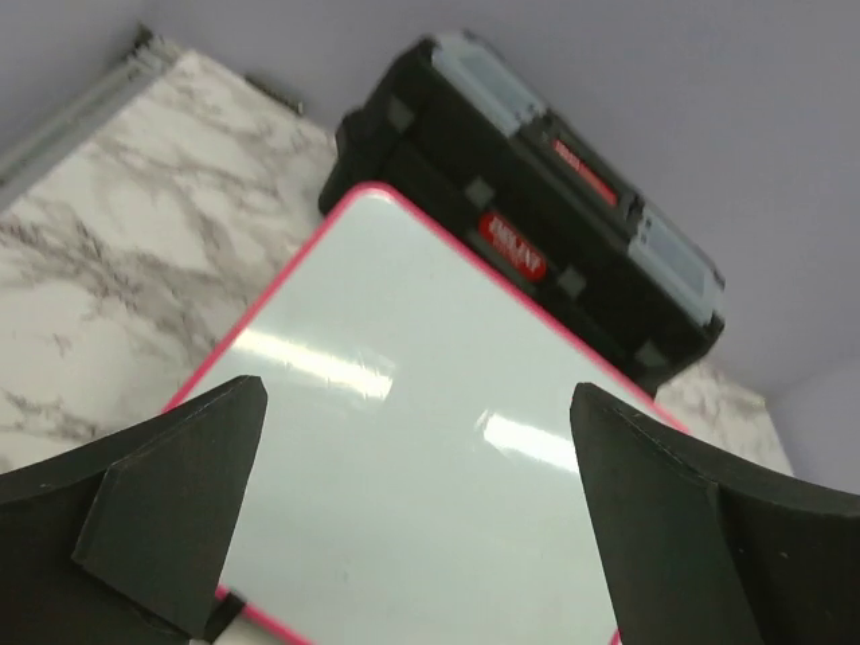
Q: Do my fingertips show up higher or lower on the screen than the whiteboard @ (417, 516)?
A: In the picture, the fingertips appear higher than the whiteboard @ (417, 516).
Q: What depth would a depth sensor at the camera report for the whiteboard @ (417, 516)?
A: Its depth is about 350 mm.
